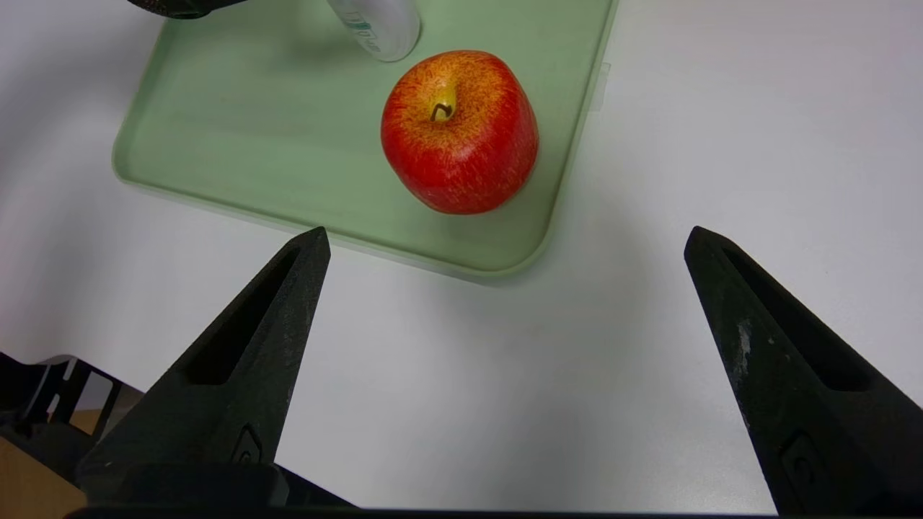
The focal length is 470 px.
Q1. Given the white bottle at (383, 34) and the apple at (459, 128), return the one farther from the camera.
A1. white bottle

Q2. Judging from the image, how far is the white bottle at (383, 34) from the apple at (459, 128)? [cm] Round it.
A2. 13

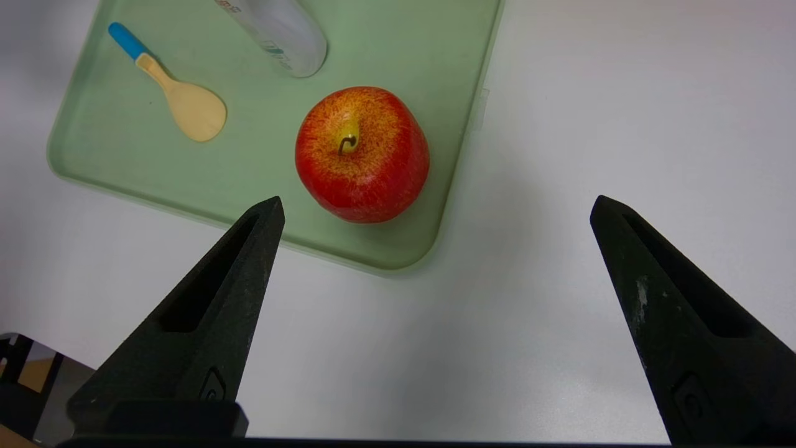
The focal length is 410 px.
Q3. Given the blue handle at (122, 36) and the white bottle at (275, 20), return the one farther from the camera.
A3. blue handle

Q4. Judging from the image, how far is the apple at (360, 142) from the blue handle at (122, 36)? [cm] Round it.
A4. 31

